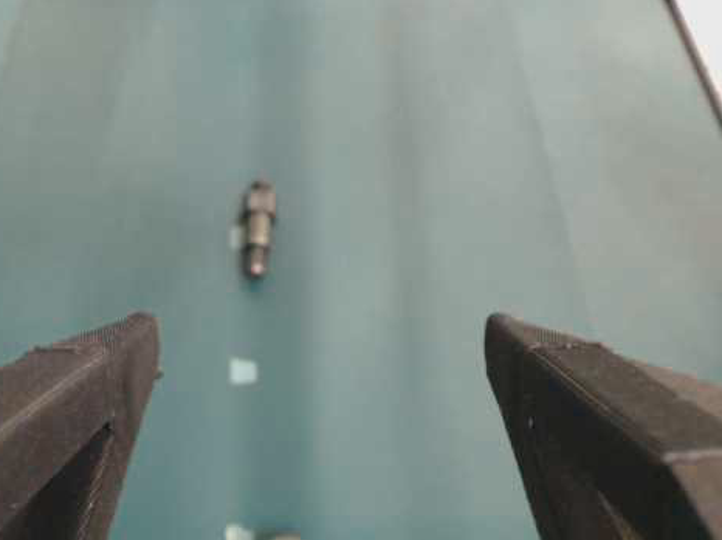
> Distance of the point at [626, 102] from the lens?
~24.8 inches
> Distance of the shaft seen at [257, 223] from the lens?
~19.8 inches
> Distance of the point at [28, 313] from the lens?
~18.3 inches
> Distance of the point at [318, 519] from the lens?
~16.3 inches
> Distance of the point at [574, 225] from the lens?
~21.7 inches
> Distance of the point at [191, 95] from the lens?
~22.9 inches
